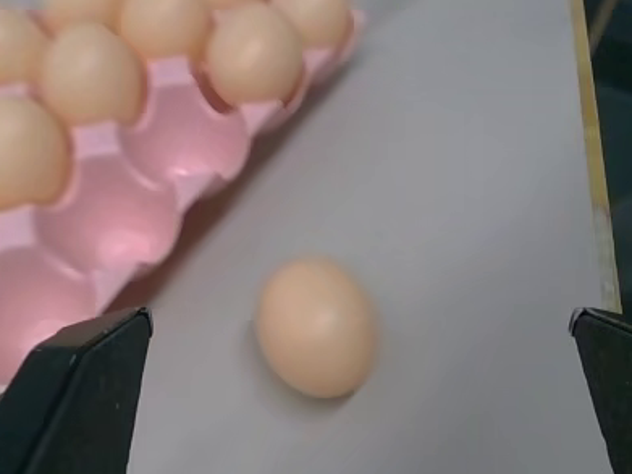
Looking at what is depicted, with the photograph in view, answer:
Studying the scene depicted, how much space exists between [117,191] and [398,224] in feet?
0.36

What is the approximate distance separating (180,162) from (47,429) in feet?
0.67

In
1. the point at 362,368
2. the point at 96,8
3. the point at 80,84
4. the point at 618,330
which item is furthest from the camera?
the point at 96,8

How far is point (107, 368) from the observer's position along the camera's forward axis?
0.08 m

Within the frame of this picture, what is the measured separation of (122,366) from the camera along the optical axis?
0.282 feet

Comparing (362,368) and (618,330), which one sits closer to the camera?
(618,330)

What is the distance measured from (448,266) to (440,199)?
35mm

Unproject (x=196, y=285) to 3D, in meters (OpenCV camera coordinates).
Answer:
(-0.045, 0.018, 0.236)

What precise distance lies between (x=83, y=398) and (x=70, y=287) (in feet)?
0.50

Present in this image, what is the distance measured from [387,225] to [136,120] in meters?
0.11

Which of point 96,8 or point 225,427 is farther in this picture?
point 96,8

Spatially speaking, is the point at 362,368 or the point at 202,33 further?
the point at 202,33

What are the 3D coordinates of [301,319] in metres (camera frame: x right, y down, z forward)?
(-0.005, 0.025, 0.193)

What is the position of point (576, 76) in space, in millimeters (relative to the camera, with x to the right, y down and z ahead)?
(130, -80, 327)

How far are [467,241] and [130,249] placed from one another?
131mm

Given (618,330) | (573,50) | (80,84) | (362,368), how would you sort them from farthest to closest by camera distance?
(573,50), (80,84), (362,368), (618,330)

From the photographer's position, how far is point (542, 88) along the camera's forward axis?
320 millimetres

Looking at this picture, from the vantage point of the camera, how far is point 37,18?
0.28 meters

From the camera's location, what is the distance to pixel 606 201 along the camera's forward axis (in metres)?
0.27

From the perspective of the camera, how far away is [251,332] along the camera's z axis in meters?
0.22

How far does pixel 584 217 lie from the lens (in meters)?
0.27

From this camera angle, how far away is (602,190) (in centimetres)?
27.7

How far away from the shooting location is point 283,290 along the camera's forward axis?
0.655ft
